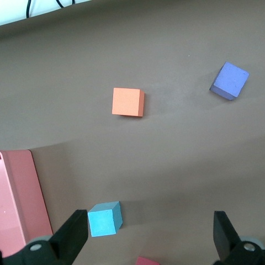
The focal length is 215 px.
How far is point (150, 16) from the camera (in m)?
0.529
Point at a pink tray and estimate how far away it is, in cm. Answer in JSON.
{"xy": [14, 198], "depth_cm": 46.4}
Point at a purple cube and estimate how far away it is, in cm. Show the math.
Pixel: (229, 80)
Edges: (222, 96), (237, 67)
Apparent size = √((237 - 222)² + (96 - 67)²) = 33 px
Physical size ≈ 7.2 cm
Depth = focal length × physical size / apparent size = 215 × 7.2 / 33 = 46.9 cm
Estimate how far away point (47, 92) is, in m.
0.555
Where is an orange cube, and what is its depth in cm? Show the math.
Pixel: (127, 102)
Edges: (127, 116), (129, 88)
Apparent size = √((129 - 127)² + (116 - 88)²) = 28 px
Physical size ≈ 6.1 cm
Depth = focal length × physical size / apparent size = 215 × 6.1 / 28 = 46.8 cm
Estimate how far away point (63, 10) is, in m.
0.542
